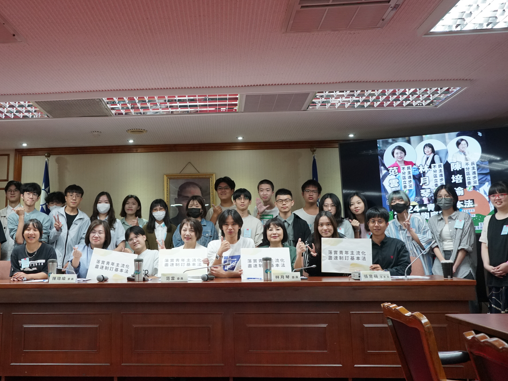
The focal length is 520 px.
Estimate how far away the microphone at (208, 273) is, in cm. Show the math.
Edges: (186, 269), (219, 266)
Actual span across the view ~ 27.3 cm
Apparent span = sqrt((219 - 186)**2 + (269 - 266)**2) = 33 px
Depth = focal length * actual span / apparent span = 520 * 27.3 / 33 = 430.2 cm
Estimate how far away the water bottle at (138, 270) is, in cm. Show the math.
Edges: (137, 258), (139, 281)
Actual span across the view ~ 19.3 cm
Apparent span = sqrt((139 - 137)**2 + (281 - 258)**2) = 23 px
Depth = focal length * actual span / apparent span = 520 * 19.3 / 23 = 436.3 cm
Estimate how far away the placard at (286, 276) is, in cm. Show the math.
Edges: (271, 276), (300, 276)
Actual span across the view ~ 23.2 cm
Apparent span = 300 - 271 = 29 px
Depth = focal length * actual span / apparent span = 520 * 23.2 / 29 = 416.0 cm
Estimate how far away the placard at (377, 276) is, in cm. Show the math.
Edges: (360, 276), (390, 275)
Actual span across the view ~ 24.0 cm
Apparent span = sqrt((390 - 360)**2 + (276 - 275)**2) = 30 px
Depth = focal length * actual span / apparent span = 520 * 24.0 / 30 = 416.0 cm
